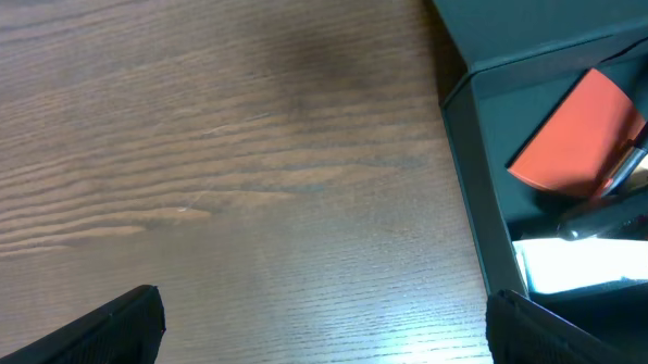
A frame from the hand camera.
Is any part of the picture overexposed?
Yes, the white area at lower right.
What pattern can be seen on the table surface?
It has streaky wood grain with lighter and darker lines.
I'd like the distance from the camera to the box wall near 470,173. [meters] Round it. Leave out the unit.
0.24
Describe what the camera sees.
A brown wooden surface fills most of the view, with an open dark box on the right holding a flat orange-red piece, a dark handled object and something bright white. Two black gripper fingers show at the bottom corners.
What depth does the camera see the point near 578,139 at? [meters] Round it. Leave out the unit.
0.25
